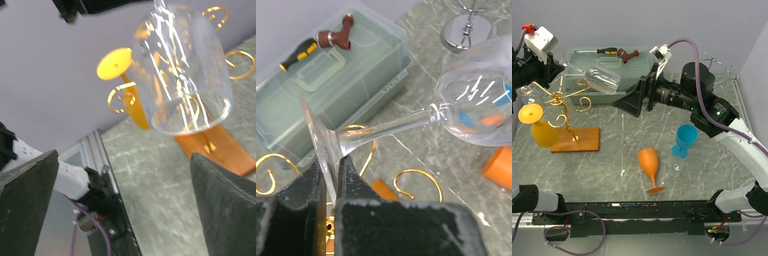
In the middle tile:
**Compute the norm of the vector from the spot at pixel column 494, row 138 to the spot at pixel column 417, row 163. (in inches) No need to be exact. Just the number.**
19

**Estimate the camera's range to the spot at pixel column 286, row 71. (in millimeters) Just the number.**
494

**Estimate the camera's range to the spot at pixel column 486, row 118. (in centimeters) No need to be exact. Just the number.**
14

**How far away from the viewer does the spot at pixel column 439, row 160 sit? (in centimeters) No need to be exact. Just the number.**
61

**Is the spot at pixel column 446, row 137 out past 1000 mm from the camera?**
no

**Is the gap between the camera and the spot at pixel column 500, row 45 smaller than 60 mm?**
no

